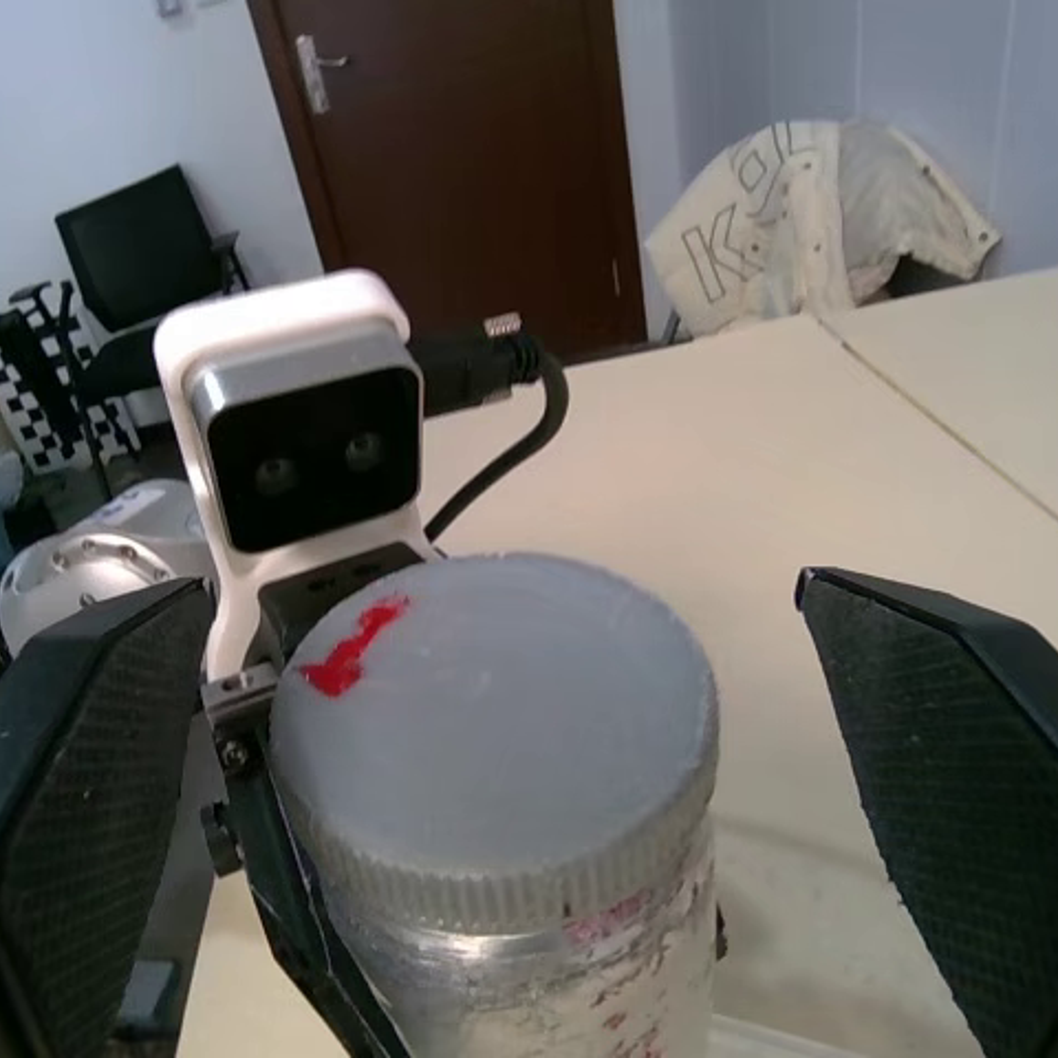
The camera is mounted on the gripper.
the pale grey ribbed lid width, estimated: 0.05 m
